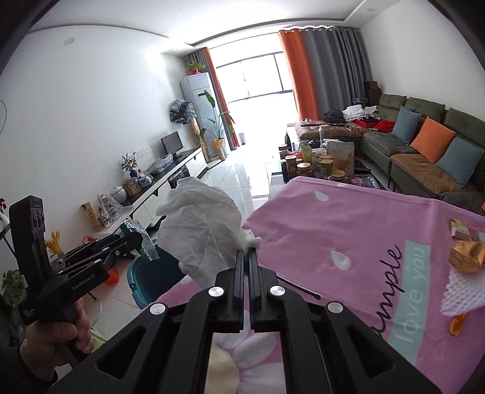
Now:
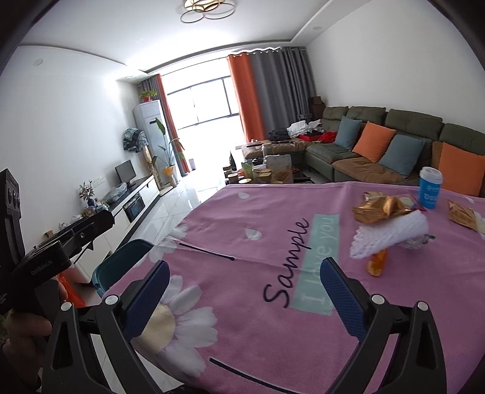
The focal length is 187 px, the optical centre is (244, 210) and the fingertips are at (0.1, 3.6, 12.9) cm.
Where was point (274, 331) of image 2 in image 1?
out of view
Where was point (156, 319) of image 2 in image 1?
[214, 369]
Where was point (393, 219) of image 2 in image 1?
[482, 273]
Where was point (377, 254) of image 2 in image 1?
[463, 313]
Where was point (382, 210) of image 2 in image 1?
[476, 260]
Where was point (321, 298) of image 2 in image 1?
[412, 361]
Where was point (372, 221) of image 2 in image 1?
[466, 271]
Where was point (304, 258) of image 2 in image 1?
[397, 305]
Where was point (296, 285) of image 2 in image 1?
[387, 342]
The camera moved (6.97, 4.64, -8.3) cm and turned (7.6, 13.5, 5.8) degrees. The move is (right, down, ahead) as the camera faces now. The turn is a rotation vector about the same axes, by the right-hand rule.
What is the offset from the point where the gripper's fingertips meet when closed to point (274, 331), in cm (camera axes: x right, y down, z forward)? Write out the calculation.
Same point in image 1: out of view, so can't triangulate
Depth ~ 16.3 cm
Right of the camera ~ 3.2 cm
Down from the camera ~ 12.6 cm
Offset = (right, down, depth) - fingertips = (3.2, 12.6, 16.3) - (0.1, 3.6, 12.9) = (3.1, 9.0, 3.4) cm
Is that point where the fingertips would close? no
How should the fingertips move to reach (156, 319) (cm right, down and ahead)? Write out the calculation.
Same point in image 1: (214, 369)
Lens distortion: too large to triangulate
Depth ~ 19.1 cm
Right of the camera ~ -11.3 cm
Down from the camera ~ 14.1 cm
Offset = (right, down, depth) - fingertips = (-11.3, 14.1, 19.1) - (0.1, 3.6, 12.9) = (-11.4, 10.5, 6.2) cm
Is that point where the fingertips would close? no
